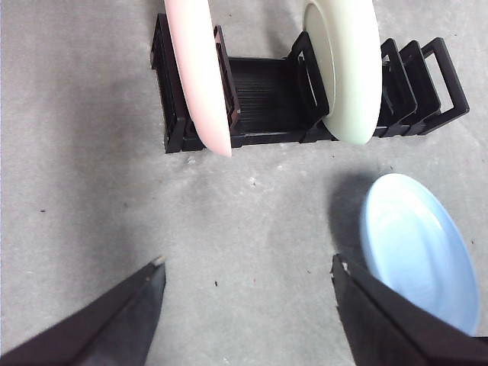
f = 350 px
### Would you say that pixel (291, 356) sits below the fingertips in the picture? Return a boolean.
True

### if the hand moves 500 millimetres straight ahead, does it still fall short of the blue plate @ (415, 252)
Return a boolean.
False

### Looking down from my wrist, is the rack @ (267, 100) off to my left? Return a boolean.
False

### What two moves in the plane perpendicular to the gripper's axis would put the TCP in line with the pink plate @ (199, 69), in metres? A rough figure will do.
Left 0.04 metres / up 0.06 metres

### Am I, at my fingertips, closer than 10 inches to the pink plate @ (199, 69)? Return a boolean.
True

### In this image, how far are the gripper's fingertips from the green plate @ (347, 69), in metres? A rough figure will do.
0.24 metres

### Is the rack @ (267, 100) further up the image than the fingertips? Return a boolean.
True

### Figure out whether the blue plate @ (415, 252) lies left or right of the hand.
Right

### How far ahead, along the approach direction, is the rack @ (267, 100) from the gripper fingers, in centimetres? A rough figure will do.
35 centimetres

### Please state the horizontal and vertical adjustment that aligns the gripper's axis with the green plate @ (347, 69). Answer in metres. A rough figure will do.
Right 0.09 metres / up 0.06 metres

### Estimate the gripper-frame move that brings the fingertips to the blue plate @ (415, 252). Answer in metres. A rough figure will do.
Right 0.22 metres / down 0.18 metres / forward 0.30 metres

